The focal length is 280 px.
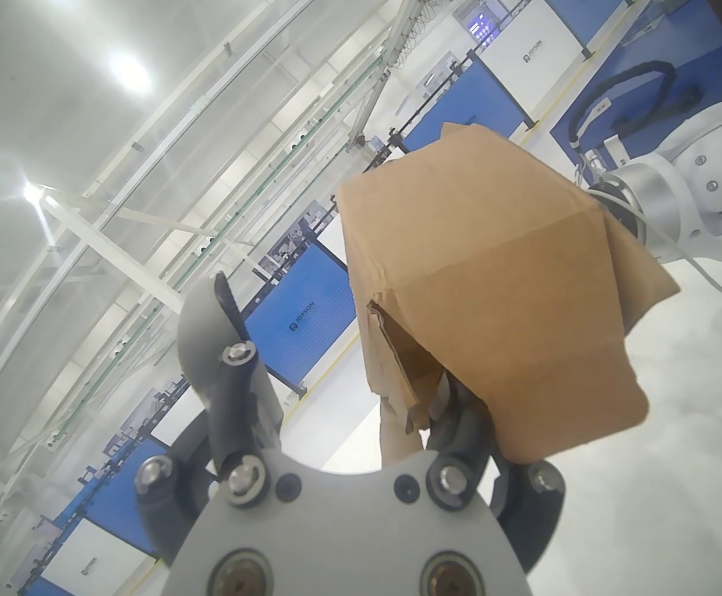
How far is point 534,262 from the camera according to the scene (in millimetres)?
80

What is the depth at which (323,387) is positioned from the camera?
2.986 m

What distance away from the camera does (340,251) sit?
3189mm

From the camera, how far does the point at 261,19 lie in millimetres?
3724

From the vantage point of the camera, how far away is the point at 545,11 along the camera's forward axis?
3.042m

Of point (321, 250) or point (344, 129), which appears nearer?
point (321, 250)

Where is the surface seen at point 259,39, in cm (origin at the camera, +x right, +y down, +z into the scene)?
(-149.4, -383.8, 383.5)

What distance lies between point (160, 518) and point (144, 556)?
5.373 m

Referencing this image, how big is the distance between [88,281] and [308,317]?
3.947m

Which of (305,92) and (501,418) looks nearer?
(501,418)

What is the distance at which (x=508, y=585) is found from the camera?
0.046 meters

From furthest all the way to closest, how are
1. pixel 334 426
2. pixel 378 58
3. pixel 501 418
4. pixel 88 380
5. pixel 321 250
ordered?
pixel 378 58
pixel 88 380
pixel 321 250
pixel 334 426
pixel 501 418

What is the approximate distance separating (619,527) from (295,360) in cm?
322.1

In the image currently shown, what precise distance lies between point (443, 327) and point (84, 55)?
4877 millimetres

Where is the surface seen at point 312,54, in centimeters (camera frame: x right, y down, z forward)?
(-86.0, -433.4, 470.9)

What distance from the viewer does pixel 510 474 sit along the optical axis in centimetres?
7.7

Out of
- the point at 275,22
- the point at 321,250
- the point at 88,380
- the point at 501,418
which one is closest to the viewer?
the point at 501,418

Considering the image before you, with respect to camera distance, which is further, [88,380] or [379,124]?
[379,124]

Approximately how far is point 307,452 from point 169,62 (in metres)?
5.069

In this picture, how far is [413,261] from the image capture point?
0.284 ft

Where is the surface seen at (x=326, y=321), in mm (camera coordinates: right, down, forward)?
(-399, 278, 3273)

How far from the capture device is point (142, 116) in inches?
142.02

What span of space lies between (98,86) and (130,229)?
2098mm
